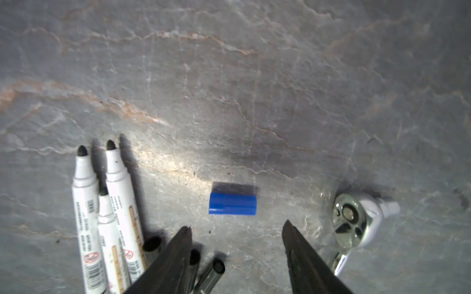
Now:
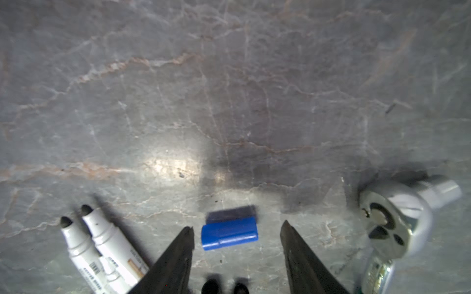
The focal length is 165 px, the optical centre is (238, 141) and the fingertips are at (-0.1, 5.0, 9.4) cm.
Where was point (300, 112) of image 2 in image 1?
[315, 122]
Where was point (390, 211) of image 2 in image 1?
[358, 210]
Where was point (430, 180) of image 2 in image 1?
[384, 198]
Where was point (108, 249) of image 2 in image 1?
[118, 188]
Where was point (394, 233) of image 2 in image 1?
[356, 227]
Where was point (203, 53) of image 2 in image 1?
[265, 55]
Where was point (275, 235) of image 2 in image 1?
[265, 218]
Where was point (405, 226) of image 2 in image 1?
[365, 222]
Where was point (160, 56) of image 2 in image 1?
[234, 44]
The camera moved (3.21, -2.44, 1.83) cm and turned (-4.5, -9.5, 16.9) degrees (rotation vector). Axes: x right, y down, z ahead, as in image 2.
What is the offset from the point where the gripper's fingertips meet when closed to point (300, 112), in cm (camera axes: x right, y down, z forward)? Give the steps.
Match in image 1: (315, 122)
Lens distortion: small
Without the rotation = (315, 122) rotated by (4.5, 9.5, -16.9) degrees = (341, 78)
Parallax in x = 341 - 300 = 41 px
Pixels from centre = 341 - 238 = 103 px
Depth = (focal length * move right - pixels from centre * move ahead) / parallax = (165 * 3.21 - 103 * 1.83) / 41 = (529.65 - 188.49) / 41 = 341.16 / 41 = 8.3 cm
Right of the camera = (x - centre x) * depth / focal length = (300 - 238) * 8.3 / 165 = 3.1 cm
Down from the camera = (y - centre y) * depth / focal length = (112 - 141) * 8.3 / 165 = -1.5 cm
Offset = (right, down, depth) - fingertips = (3.1, -1.5, 8.3) - (-0.1, 5.0, 9.4) = (3.2, -6.5, -1.1) cm
Between the fingers? no
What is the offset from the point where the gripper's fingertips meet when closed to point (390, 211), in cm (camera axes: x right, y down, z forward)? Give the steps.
Match in image 1: (358, 210)
Lens distortion: small
Without the rotation = (358, 210) rotated by (4.5, 9.5, -16.9) degrees = (418, 158)
Parallax in y = 158 - 211 = -53 px
Pixels from centre = 158 - 141 = 17 px
Depth = (focal length * move down - pixels from centre * move ahead) / parallax = (165 * (-2.44) - 17 * 1.83) / (-53) = (-402.6 - 31.11) / (-53) = -433.71 / (-53) = 8.2 cm
Right of the camera ≈ 7.6 cm
Down from the camera ≈ 3.3 cm
Offset = (right, down, depth) - fingertips = (7.6, 3.3, 8.2) - (-0.1, 5.0, 9.4) = (7.7, -1.7, -1.2) cm
Between the fingers? no
